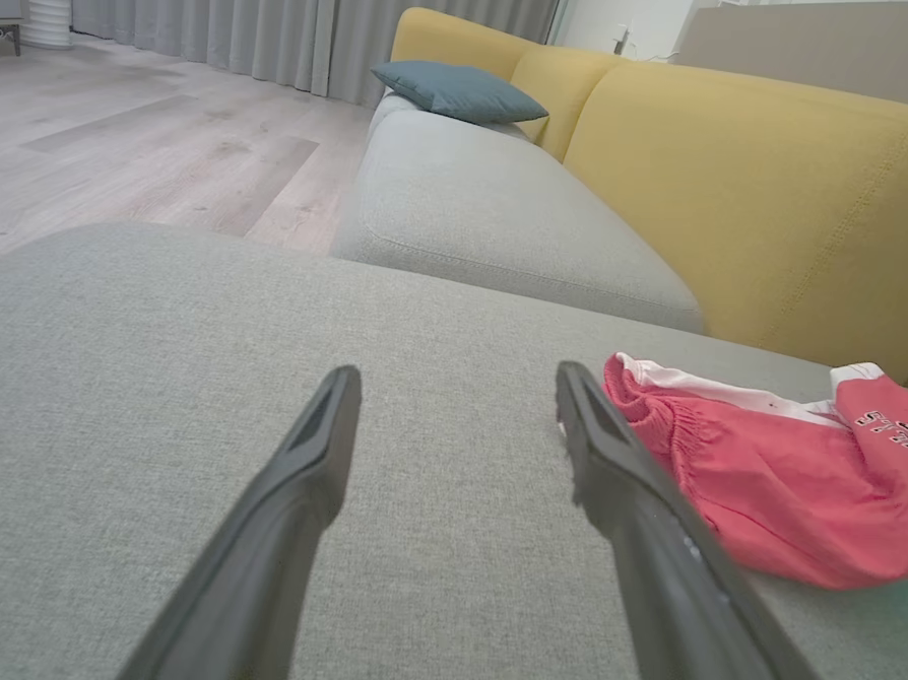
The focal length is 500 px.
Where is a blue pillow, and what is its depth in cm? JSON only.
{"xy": [457, 92], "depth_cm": 160.3}
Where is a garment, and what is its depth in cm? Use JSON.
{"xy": [836, 495], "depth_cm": 27.0}
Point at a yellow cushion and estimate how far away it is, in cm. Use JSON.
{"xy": [823, 201], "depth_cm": 63.9}
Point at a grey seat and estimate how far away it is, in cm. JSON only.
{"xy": [470, 211], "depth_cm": 73.1}
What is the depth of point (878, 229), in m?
0.608
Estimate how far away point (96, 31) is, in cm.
314.6
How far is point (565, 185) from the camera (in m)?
1.090
